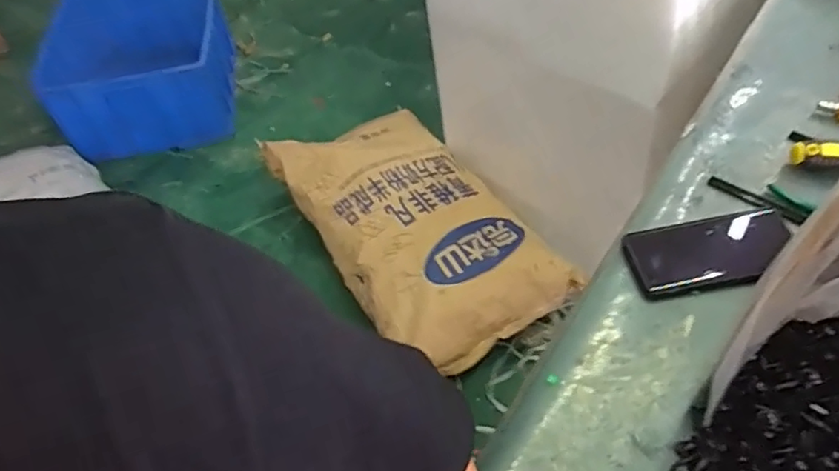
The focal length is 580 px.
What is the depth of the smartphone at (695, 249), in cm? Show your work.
Edges: (627, 264), (791, 232)
True size parallel to the image plane: about 16.7 cm
Apparent size = sqrt((791 - 627)^2 + (264 - 232)^2) = 167 px
Distance from the camera = focal length * true size / apparent size = 580 * 16.7 / 167 = 58.0 cm
